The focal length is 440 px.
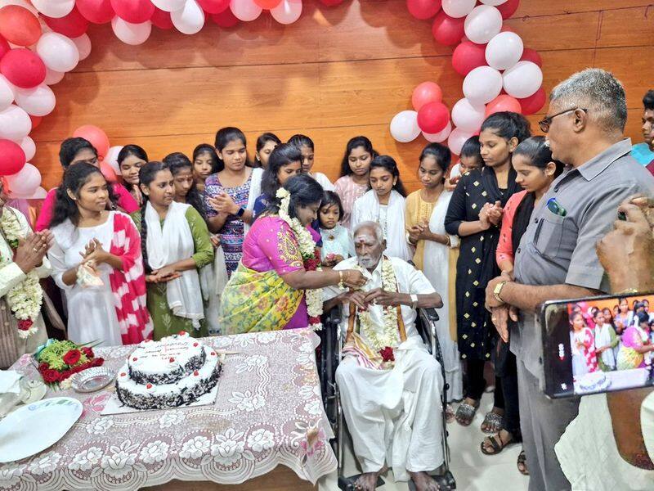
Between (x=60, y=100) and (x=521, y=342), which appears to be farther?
(x=60, y=100)

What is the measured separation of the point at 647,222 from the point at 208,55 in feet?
12.7

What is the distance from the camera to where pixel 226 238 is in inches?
138

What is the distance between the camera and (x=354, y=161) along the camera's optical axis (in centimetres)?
375

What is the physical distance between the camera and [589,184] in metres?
1.54

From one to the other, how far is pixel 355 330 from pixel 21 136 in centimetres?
307

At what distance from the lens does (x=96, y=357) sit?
2.15 m

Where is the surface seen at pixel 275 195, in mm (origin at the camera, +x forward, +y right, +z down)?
(2859, -329, -324)

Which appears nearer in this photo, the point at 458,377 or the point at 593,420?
the point at 593,420

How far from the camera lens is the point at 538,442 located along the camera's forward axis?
1867 mm

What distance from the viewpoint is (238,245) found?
3500mm

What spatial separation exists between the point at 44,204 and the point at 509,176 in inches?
117

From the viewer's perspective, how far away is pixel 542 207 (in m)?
1.76

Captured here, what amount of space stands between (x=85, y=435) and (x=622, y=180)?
205 centimetres

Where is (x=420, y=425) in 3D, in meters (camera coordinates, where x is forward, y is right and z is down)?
(2.46, 0.52, 0.99)

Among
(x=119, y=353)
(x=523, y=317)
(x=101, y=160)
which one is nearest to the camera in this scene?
(x=523, y=317)

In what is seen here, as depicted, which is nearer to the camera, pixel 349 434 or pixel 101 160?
pixel 349 434

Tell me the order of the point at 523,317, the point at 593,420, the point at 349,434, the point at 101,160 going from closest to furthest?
the point at 593,420
the point at 523,317
the point at 349,434
the point at 101,160

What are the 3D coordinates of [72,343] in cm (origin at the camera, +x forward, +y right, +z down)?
(212, -121, 47)

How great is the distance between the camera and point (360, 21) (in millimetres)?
4070

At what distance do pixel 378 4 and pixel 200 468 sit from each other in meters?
3.98

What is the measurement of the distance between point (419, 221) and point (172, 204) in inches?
71.4

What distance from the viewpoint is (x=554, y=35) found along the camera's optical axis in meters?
4.22
